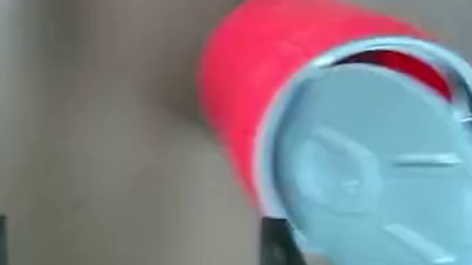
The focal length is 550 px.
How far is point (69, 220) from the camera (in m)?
0.59
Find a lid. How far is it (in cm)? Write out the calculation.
Pixel: (384, 187)
Edge pixels: (331, 260), (445, 101)
Size in pixels = sqrt((445 - 331)^2 + (260 - 101)^2) = 196 px
Real size: about 12.9 cm
Distance = focal length * real size / size in pixels = 550 * 12.9 / 196 = 36.2 cm
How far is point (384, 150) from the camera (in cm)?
36.0
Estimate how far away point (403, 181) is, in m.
0.35
